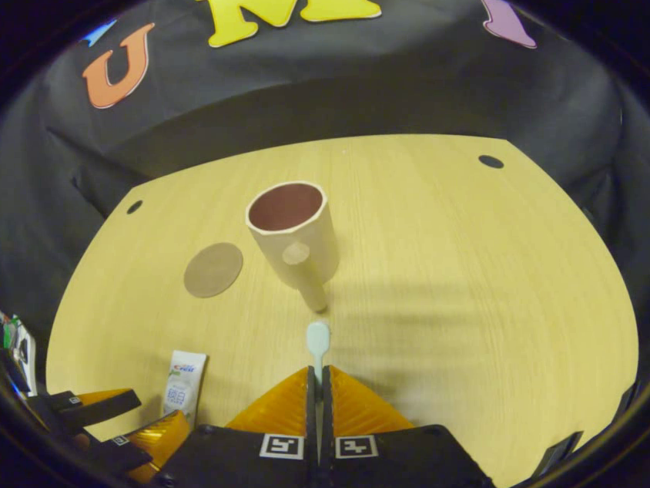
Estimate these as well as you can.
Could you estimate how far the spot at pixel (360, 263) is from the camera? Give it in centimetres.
30.0 centimeters or so.
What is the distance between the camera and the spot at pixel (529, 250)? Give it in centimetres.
26.9 centimeters from the camera.
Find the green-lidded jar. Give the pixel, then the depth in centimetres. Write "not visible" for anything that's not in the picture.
not visible
